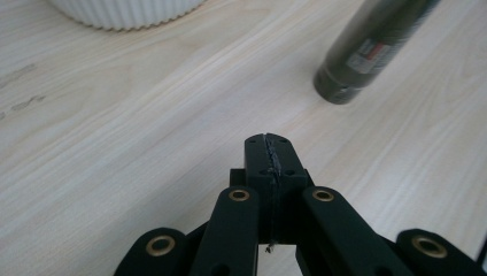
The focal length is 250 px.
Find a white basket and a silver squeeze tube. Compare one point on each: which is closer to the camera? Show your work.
White basket: at (110, 14), depth ≈ 17.3 cm
Silver squeeze tube: at (384, 23), depth ≈ 13.9 cm
Depths: 13.9 < 17.3
Closer to the camera: silver squeeze tube
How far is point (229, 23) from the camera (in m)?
0.21
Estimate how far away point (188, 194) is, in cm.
15.0
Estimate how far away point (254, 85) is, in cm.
19.1
